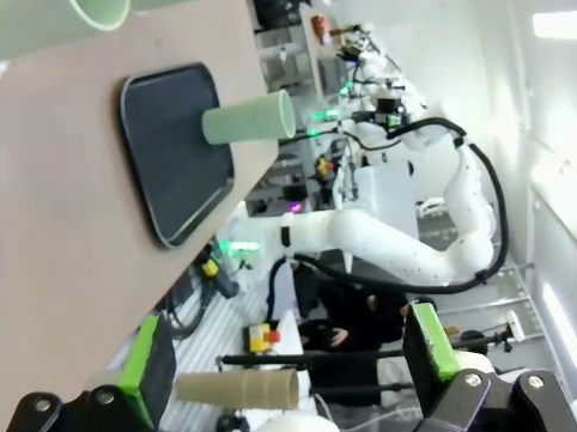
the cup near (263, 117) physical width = 7.2cm.
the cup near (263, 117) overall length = 16.8cm.
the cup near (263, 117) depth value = 75.4cm.
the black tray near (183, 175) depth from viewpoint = 72.0cm.
